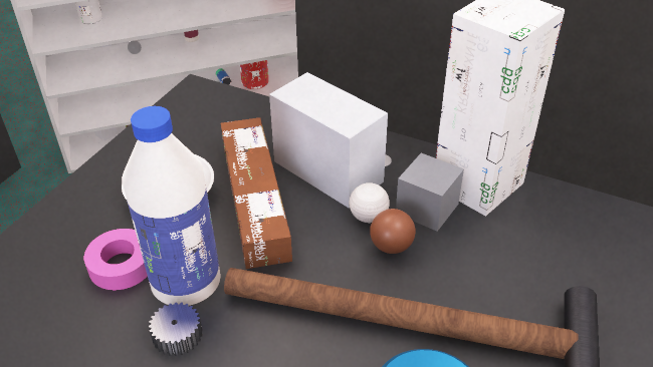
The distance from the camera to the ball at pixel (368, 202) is 0.688 metres.
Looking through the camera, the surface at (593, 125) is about 1.051 metres away.
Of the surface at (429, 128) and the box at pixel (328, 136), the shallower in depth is the box at pixel (328, 136).
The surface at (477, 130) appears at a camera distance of 0.671 metres.
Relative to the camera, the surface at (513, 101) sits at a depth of 0.637 metres.
